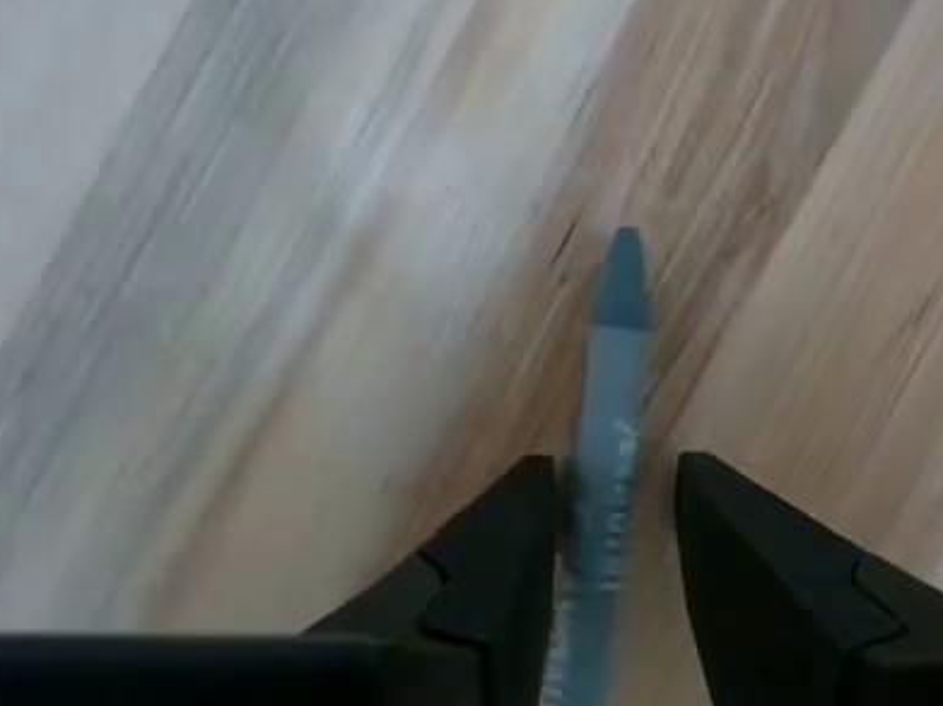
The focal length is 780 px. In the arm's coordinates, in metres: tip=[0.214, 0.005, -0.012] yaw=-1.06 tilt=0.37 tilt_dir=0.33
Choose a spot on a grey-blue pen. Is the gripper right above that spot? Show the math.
Grey-blue pen: at (621, 324)
Where the gripper would land: (620, 493)
Error right in the picture ≈ 0.000 m
Error up in the picture ≈ 0.024 m
Picture right, in the arm's axes = (cos(yaw), sin(yaw)) = (cos(-1.06), sin(-1.06)) = (0.489, -0.872)
Picture up, in the arm's axes = (-sin(yaw), cos(yaw)) = (0.872, 0.489)
Move = error right × picture right + error up × picture up = 0.000 × (0.489, -0.872) + 0.024 × (0.872, 0.489) = (0.021, 0.012) m
Target = tip + move = (0.214, 0.005) + (0.021, 0.012) = (0.235, 0.017) m
Distance to move = √(0.021² + 0.012²) = 0.024 m
Lined up (within 0.02 m)? 0.024 ≥ 0.02, so no
